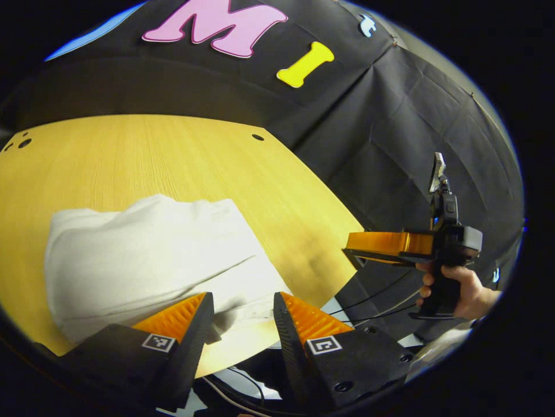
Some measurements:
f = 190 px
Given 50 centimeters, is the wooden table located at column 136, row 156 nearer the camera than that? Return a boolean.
True
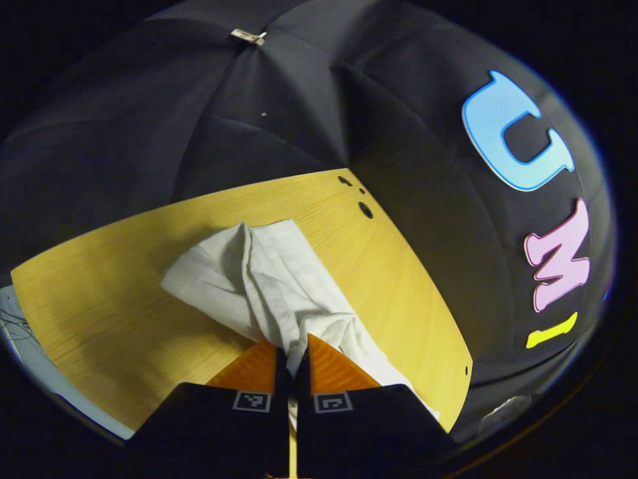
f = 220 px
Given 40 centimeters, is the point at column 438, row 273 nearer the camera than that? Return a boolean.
False
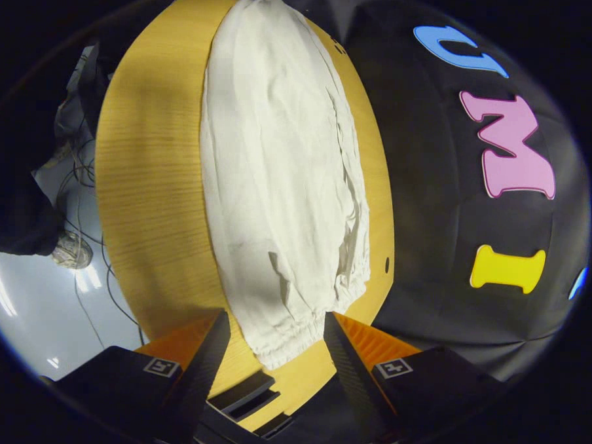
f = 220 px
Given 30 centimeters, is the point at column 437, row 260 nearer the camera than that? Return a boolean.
False
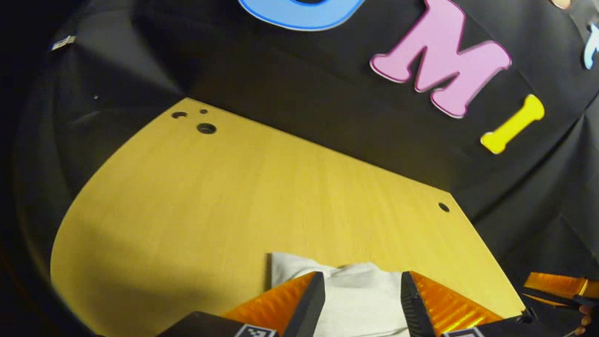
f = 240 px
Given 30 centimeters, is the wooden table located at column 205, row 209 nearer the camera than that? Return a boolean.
False
